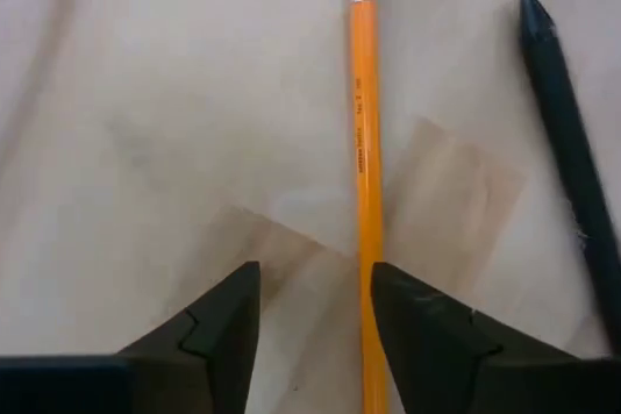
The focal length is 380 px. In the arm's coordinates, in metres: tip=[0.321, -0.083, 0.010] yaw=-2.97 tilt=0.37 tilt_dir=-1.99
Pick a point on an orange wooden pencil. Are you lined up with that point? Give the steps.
Orange wooden pencil: pixel (364, 54)
Going straight down, the gripper lands at: (314, 275)
Gap right in the image: about 0.013 m
Gap up in the image: about 0.065 m
Image right, in the arm's axes = (cos(yaw), sin(yaw)) = (cos(-2.97), sin(-2.97)) = (-0.985, -0.171)
Image up, in the arm's axes = (-sin(yaw), cos(yaw)) = (0.171, -0.985)
Move = gap right * image right + gap up * image up = 0.013 * (-0.985, -0.171) + 0.065 * (0.171, -0.985) = (-0.002, -0.066) m
Goal = tip + move = (0.321, -0.083) + (-0.002, -0.066) = (0.319, -0.149) m
Distance to move = sqrt((-0.002)^2 + (-0.066)^2) = 0.066 m
Lined up (within 0.02 m)? 0.066 >= 0.02, so no
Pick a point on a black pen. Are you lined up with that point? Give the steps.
Black pen: pixel (542, 56)
Going straight down, the gripper lands at: (314, 275)
Gap right in the image: about 0.068 m
Gap up in the image: about 0.066 m
Image right, in the arm's axes = (cos(yaw), sin(yaw)) = (cos(-2.97), sin(-2.97)) = (-0.985, -0.171)
Image up, in the arm's axes = (-sin(yaw), cos(yaw)) = (0.171, -0.985)
Move = gap right * image right + gap up * image up = 0.068 * (-0.985, -0.171) + 0.066 * (0.171, -0.985) = (-0.056, -0.077) m
Goal = tip + move = (0.321, -0.083) + (-0.056, -0.077) = (0.265, -0.160) m
Distance to move = sqrt((-0.056)^2 + (-0.077)^2) = 0.095 m
Lined up (within 0.02 m)? 0.095 >= 0.02, so no
